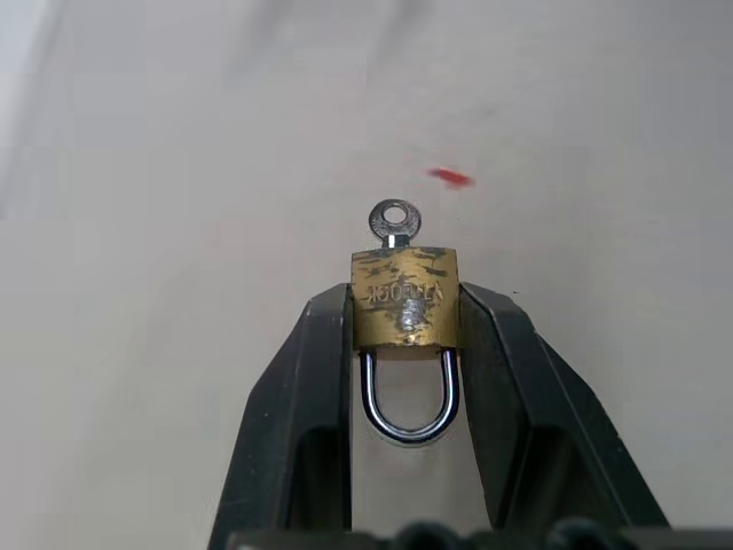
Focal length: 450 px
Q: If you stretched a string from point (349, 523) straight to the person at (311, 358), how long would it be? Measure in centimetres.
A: I can't see the person here.
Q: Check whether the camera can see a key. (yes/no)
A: Yes.
